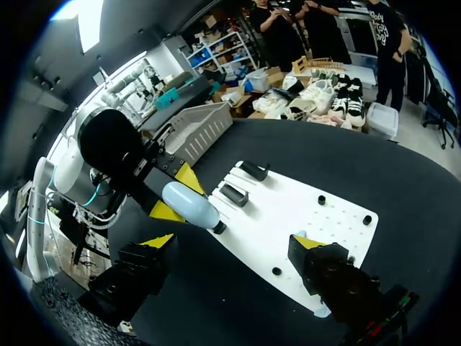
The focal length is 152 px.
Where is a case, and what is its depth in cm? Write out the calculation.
Location: (191, 205)
Edges: (183, 217), (198, 193)
Size in the image = √((198 − 183)² + (217 − 193)²) = 28 px
Physical size ≈ 2.3 cm
Distance from the camera = focal length × physical size / size in the image = 152 × 2.3 / 28 = 12.5 cm
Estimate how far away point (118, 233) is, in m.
0.43
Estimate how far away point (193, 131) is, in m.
0.39
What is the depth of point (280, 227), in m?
0.21
